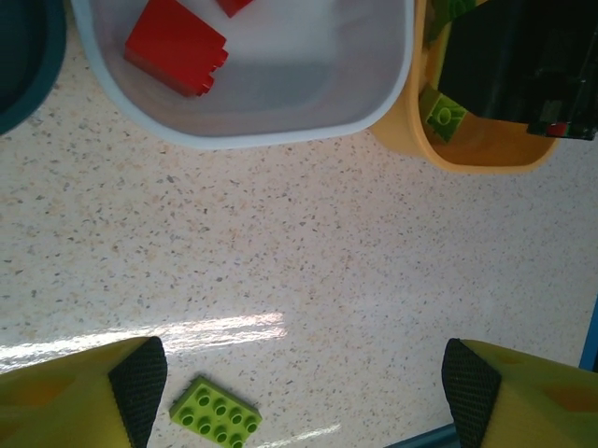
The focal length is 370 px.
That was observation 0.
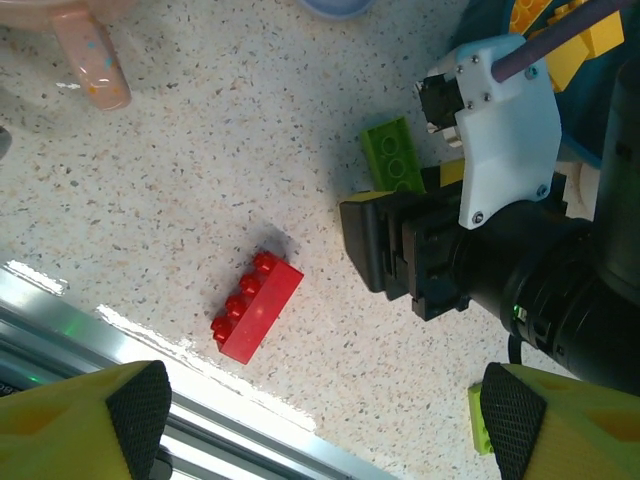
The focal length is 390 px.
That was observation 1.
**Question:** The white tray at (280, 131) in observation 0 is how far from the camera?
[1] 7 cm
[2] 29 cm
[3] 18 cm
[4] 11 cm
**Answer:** [3] 18 cm

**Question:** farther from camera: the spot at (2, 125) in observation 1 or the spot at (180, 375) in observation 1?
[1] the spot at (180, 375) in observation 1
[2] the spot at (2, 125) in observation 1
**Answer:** [1] the spot at (180, 375) in observation 1

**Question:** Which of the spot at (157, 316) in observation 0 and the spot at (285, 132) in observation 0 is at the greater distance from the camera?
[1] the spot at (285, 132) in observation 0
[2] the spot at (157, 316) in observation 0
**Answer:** [2] the spot at (157, 316) in observation 0

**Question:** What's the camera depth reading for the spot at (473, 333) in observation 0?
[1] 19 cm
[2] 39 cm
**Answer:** [2] 39 cm

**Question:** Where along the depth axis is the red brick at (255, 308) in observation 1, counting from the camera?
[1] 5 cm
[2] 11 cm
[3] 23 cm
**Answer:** [3] 23 cm

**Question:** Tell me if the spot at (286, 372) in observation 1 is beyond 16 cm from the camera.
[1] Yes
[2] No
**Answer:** [1] Yes

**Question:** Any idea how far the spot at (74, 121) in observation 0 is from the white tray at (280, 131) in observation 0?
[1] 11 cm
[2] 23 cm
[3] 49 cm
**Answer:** [1] 11 cm

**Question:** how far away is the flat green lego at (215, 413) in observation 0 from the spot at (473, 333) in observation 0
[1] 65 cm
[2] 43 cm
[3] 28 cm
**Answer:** [3] 28 cm

